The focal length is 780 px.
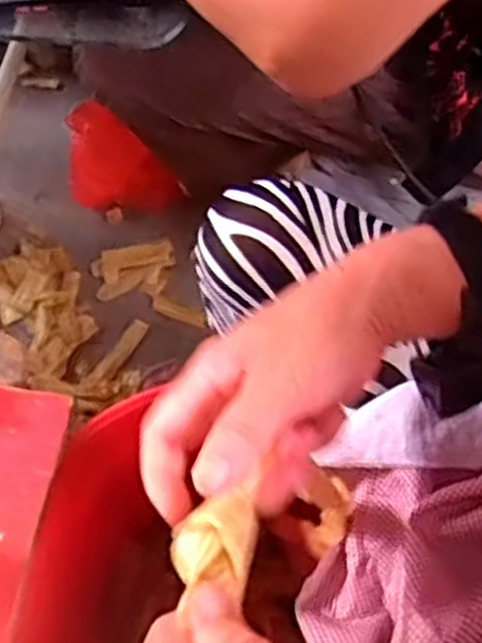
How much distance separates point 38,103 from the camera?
1.093 meters

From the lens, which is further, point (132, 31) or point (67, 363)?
point (67, 363)

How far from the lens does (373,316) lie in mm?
357

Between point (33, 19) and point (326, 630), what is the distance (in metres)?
0.445

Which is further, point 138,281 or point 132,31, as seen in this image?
point 138,281

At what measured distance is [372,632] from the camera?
440 mm

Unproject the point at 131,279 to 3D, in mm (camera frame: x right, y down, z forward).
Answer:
(-134, -54, 969)

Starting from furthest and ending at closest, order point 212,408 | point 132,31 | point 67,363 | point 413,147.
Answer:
point 67,363 > point 413,147 > point 132,31 > point 212,408

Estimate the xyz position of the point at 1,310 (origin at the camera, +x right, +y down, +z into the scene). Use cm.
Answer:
(-28.5, -1.6, 94.6)

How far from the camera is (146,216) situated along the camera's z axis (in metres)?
1.018

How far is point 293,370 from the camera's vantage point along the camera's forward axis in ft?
1.167

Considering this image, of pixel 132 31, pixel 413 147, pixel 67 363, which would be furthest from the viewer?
pixel 67 363

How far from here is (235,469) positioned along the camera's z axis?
348 mm

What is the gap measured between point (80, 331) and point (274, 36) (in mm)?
584

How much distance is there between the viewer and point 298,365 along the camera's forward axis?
0.356 metres

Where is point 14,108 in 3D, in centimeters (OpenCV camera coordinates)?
(-32.4, -30.5, 109.1)

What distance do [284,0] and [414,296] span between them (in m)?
0.173

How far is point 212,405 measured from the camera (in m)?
0.354

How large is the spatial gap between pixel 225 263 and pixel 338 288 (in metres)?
0.148

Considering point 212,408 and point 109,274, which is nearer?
point 212,408

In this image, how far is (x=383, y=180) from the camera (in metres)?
0.651

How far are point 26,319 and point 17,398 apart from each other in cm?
49.4

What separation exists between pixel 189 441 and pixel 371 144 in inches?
14.31
